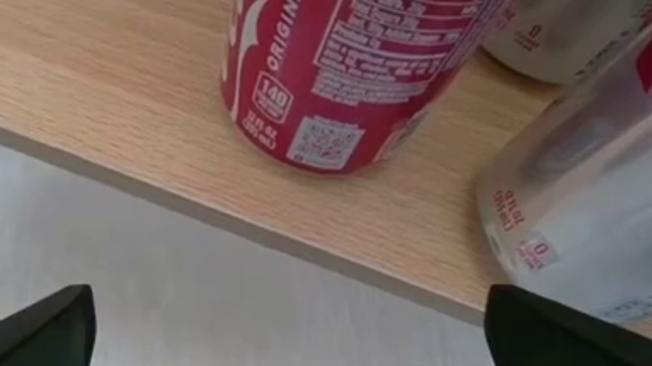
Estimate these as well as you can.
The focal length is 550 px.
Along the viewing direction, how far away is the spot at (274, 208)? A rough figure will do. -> 17 cm
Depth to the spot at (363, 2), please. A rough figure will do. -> 12 cm
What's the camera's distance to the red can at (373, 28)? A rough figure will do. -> 13 cm
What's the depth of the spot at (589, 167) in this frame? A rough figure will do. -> 15 cm
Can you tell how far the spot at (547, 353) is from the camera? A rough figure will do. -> 10 cm
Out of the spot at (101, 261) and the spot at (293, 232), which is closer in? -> the spot at (293, 232)
